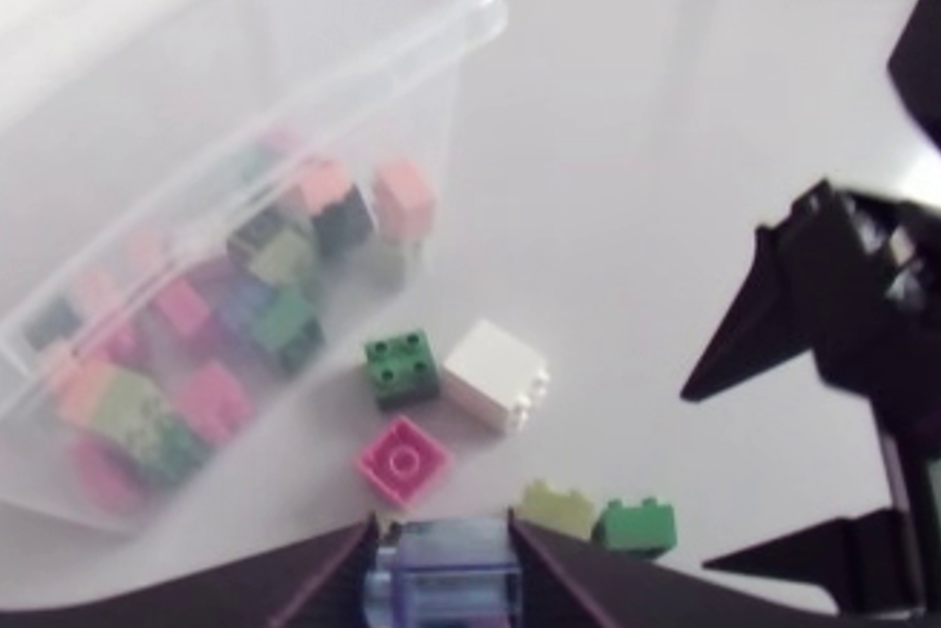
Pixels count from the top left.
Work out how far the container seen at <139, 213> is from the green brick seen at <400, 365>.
approx 171 millimetres
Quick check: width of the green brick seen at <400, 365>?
Looks like 33 millimetres.
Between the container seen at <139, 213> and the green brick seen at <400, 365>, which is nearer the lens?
The container sits closer.
